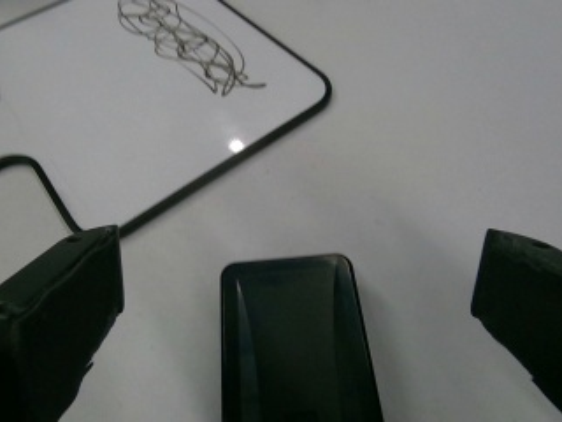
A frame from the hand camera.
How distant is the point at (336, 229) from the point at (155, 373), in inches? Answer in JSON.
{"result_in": 3.8}
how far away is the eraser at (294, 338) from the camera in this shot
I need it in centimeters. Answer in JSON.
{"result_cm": 12.6}
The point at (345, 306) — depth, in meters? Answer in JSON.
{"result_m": 0.132}
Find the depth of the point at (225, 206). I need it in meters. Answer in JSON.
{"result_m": 0.182}
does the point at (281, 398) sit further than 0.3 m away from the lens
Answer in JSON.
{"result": false}
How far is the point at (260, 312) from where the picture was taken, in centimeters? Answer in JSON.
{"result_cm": 13.1}
